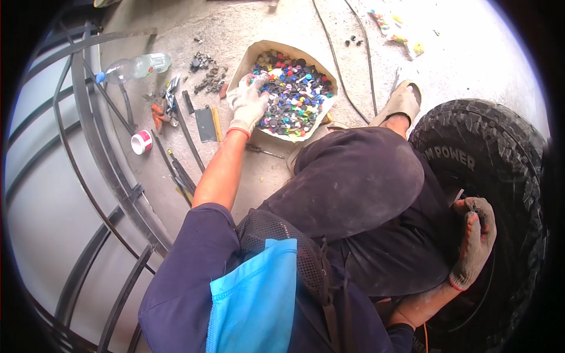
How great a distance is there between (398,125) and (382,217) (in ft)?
1.252

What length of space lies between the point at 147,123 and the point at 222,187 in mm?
695

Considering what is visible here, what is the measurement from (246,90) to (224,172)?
231 mm

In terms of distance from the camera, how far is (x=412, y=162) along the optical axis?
0.644 feet

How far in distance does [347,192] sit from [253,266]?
0.152m

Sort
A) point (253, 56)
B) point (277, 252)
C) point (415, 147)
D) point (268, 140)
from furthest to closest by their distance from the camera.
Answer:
point (268, 140) > point (253, 56) > point (415, 147) > point (277, 252)

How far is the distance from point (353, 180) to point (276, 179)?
527 millimetres

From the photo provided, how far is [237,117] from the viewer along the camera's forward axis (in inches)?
16.74

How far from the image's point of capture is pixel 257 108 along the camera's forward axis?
428 mm

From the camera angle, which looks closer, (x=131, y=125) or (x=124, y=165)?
(x=131, y=125)

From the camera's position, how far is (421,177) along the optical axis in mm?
199

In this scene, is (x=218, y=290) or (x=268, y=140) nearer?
(x=218, y=290)

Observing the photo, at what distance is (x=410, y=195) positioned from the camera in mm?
202

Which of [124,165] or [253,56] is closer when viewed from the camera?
[253,56]

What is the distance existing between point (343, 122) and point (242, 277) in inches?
22.07

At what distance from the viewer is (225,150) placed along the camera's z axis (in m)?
0.383

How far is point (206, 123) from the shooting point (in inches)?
24.92

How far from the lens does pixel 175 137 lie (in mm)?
709

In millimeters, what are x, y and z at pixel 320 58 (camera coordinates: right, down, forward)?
(126, -388, 449)

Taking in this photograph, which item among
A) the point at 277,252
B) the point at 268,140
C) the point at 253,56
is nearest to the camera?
the point at 277,252

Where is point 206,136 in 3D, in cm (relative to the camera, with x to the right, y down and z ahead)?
(-30.1, -19.6, 67.4)

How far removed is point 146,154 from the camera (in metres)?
0.787

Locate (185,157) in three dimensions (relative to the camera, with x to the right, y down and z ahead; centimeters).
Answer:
(-45.1, -12.4, 76.4)
